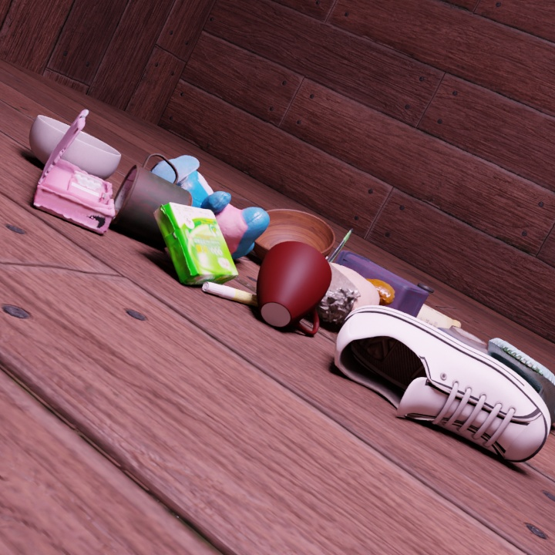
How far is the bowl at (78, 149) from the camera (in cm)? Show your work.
Edge pixels: (29, 132), (117, 167)
Actual size across the view ≈ 14.2 cm
Size in the image = √((117 − 29)² + (167 − 132)²) = 95 px
Focal length ≈ 710 px
Depth = focal length × actual size / size in the image = 710 × 14.2 / 95 = 106.1 cm
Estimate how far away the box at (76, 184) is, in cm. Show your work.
Edge pixels: (86, 109), (86, 228)
Actual size across the view ≈ 15.2 cm
Size in the image = 228 − 109 = 119 px
Depth = focal length × actual size / size in the image = 710 × 15.2 / 119 = 90.7 cm
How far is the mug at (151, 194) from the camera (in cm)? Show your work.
Edge pixels: (167, 159), (119, 231)
Actual size across the view ≈ 11.1 cm
Size in the image = √((167 − 119)² + (231 − 159)²) = 87 px
Depth = focal length × actual size / size in the image = 710 × 11.1 / 87 = 90.6 cm
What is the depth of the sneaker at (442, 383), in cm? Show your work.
Edge pixels: (337, 335), (550, 432)
Actual size across the view ≈ 24.4 cm
Size in the image = √((550 − 337)² + (432 − 335)²) = 234 px
Depth = focal length × actual size / size in the image = 710 × 24.4 / 234 = 74.0 cm
